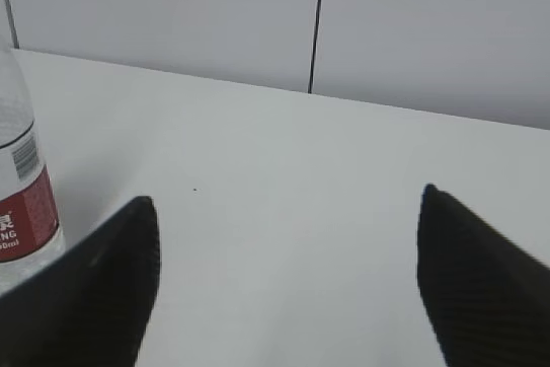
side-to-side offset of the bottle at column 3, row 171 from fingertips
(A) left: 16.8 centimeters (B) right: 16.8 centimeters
(A) left: 16.8 centimeters
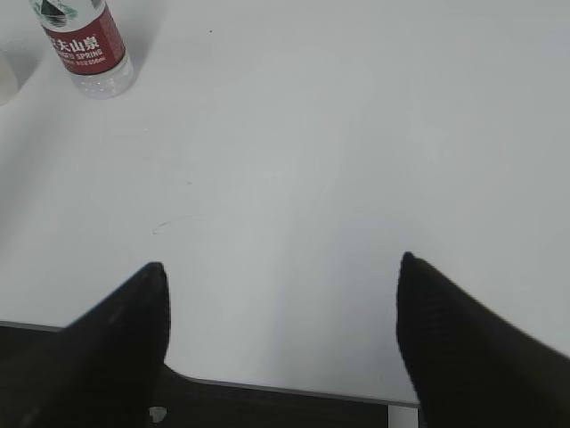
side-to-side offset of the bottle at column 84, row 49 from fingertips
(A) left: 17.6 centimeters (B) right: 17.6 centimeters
(A) left: 17.6 centimeters
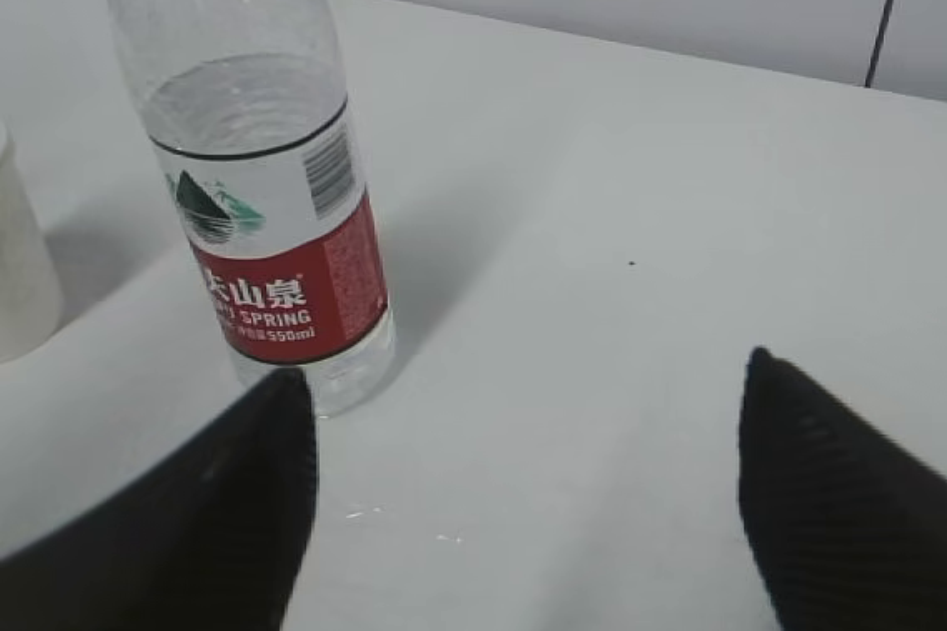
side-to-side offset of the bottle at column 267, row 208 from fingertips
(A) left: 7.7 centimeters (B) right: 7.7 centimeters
(A) left: 7.7 centimeters
